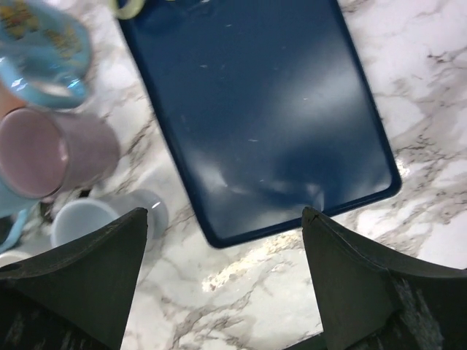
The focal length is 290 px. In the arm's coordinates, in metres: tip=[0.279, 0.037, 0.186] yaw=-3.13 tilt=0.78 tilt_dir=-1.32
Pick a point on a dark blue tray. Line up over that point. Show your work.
Dark blue tray: at (258, 89)
Where the gripper would land: (266, 176)
Error right in the picture ≈ -0.008 m
Error up in the picture ≈ 0.093 m
Picture right, in the arm's axes = (cos(yaw), sin(yaw)) = (cos(-3.13), sin(-3.13)) = (-1.000, -0.012)
Picture up, in the arm's axes = (-sin(yaw), cos(yaw)) = (0.012, -1.000)
Move = error right × picture right + error up × picture up = -0.008 × (-1.000, -0.012) + 0.093 × (0.012, -1.000) = (0.009, -0.093) m
Goal = tip + move = (0.279, 0.037) + (0.009, -0.093) = (0.288, -0.056) m
Length of the move = √(0.009² + (-0.093)²) = 0.093 m
Lined up before the move (within 0.02 m)? 0.093 ≥ 0.02, so no
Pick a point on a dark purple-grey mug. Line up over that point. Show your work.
Dark purple-grey mug: at (54, 152)
Where the gripper would land: (266, 176)
Error right in the picture ≈ -0.251 m
Error up in the picture ≈ 0.028 m
Picture right, in the arm's axes = (cos(yaw), sin(yaw)) = (cos(-3.13), sin(-3.13)) = (-1.000, -0.012)
Picture up, in the arm's axes = (-sin(yaw), cos(yaw)) = (0.012, -1.000)
Move = error right × picture right + error up × picture up = -0.251 × (-1.000, -0.012) + 0.028 × (0.012, -1.000) = (0.251, -0.025) m
Goal = tip + move = (0.279, 0.037) + (0.251, -0.025) = (0.530, 0.012) m
Length of the move = √(0.251² + (-0.025)²) = 0.252 m
Lined up before the move (within 0.02 m)? 0.252 ≥ 0.02, so no
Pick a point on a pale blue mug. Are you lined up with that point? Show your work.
Pale blue mug: at (46, 50)
Where the gripper would land: (266, 176)
Error right in the picture ≈ -0.205 m
Error up in the picture ≈ 0.128 m
Picture right, in the arm's axes = (cos(yaw), sin(yaw)) = (cos(-3.13), sin(-3.13)) = (-1.000, -0.012)
Picture up, in the arm's axes = (-sin(yaw), cos(yaw)) = (0.012, -1.000)
Move = error right × picture right + error up × picture up = -0.205 × (-1.000, -0.012) + 0.128 × (0.012, -1.000) = (0.207, -0.126) m
Goal = tip + move = (0.279, 0.037) + (0.207, -0.126) = (0.486, -0.089) m
Length of the move = √(0.207² + (-0.126)²) = 0.242 m
Lined up (within 0.02 m)? 0.242 ≥ 0.02, so no
